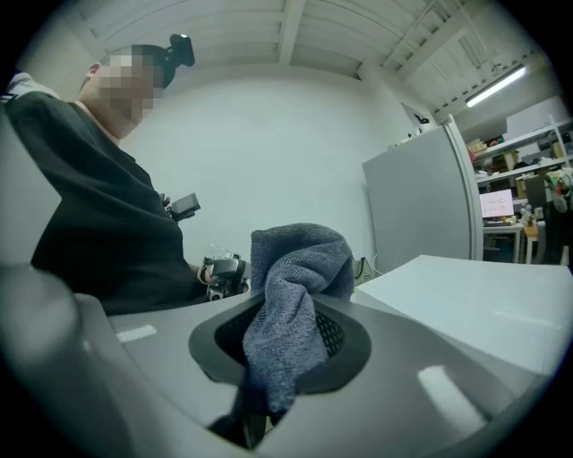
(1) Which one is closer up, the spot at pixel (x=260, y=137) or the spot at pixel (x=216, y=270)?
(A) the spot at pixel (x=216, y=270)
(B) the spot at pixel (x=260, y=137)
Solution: (A)
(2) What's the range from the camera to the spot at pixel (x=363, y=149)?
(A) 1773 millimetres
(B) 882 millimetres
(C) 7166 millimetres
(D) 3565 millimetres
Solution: (B)
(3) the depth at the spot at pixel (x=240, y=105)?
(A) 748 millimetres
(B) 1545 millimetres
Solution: (A)
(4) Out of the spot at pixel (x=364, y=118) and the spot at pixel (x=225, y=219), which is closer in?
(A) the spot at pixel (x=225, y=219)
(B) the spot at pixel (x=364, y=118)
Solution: (A)
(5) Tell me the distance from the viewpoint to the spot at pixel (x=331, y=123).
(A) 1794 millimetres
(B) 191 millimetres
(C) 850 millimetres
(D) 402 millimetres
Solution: (C)
